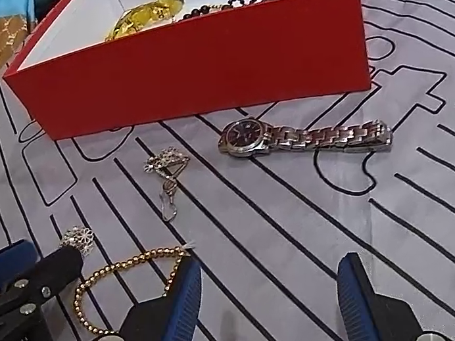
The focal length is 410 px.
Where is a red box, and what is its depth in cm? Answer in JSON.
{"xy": [290, 47], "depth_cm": 20.2}
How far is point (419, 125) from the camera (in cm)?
20.0
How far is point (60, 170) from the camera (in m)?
0.251
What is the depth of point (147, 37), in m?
0.198
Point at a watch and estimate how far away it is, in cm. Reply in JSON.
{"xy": [250, 136], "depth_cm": 21.6}
